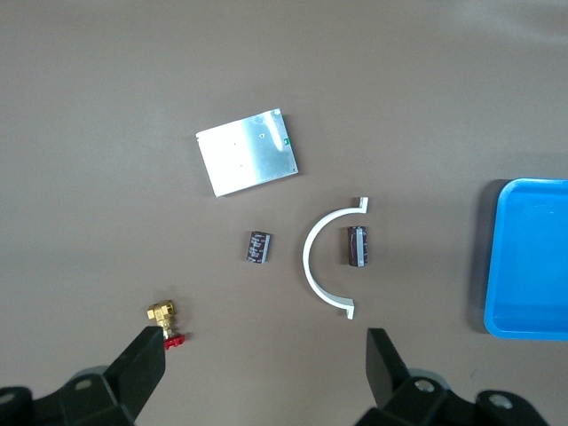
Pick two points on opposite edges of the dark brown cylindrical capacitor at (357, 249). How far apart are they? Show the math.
True size ≈ 6.3 cm
Edge pixels: (356, 226), (358, 266)
Size in the image = √((358 - 356)² + (266 - 226)²) = 40 px
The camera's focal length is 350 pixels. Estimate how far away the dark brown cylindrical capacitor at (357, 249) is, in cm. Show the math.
Depth = focal length × true size / size in the image = 350 × 6.3 / 40 = 55.1 cm
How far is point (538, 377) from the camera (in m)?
0.604
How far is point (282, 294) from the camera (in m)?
0.580
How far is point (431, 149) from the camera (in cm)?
55.5
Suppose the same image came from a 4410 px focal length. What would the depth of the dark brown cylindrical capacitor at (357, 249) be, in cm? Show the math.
Depth = focal length × true size / size in the image = 4410 × 6.3 / 40 = 694.6 cm
